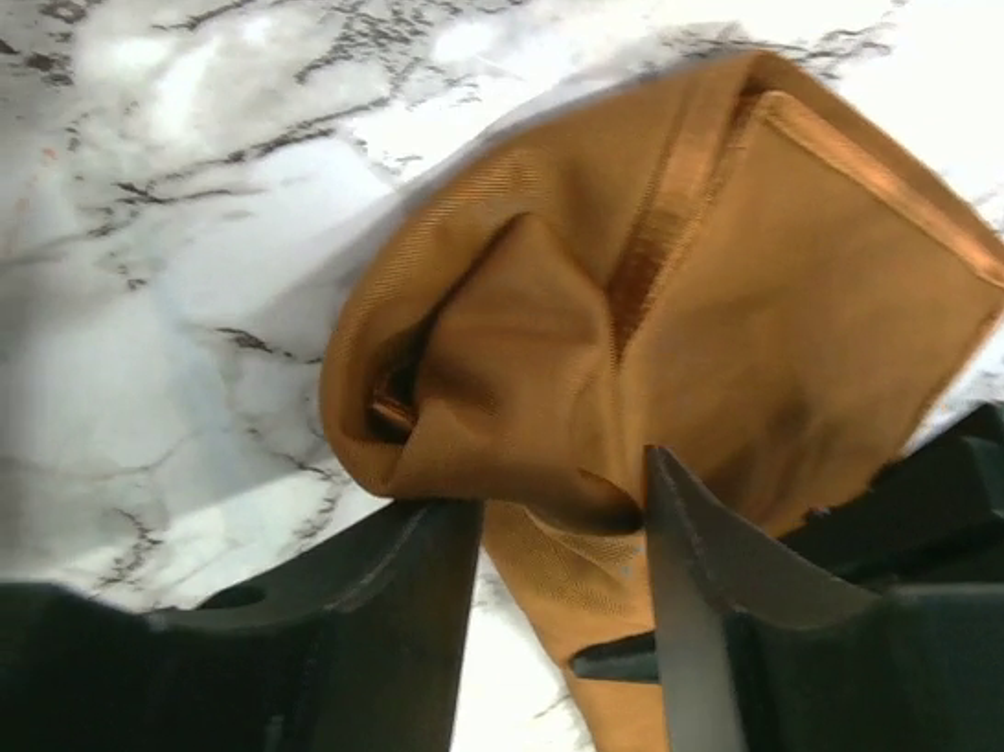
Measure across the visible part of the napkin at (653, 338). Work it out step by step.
True size ≈ 13.6 cm
Edge pixels: (495, 565), (828, 89)
Apparent size = √((828 − 495)² + (565 − 89)²) = 581 px
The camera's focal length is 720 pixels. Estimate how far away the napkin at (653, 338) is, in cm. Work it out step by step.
Distance = focal length × true size ÷ apparent size = 720 × 13.6 ÷ 581 = 16.9 cm
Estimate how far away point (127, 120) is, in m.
0.102
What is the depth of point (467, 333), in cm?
12.3
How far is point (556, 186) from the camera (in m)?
0.136
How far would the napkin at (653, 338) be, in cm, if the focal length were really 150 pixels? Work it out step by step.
Distance = focal length × true size ÷ apparent size = 150 × 13.6 ÷ 581 = 3.5 cm
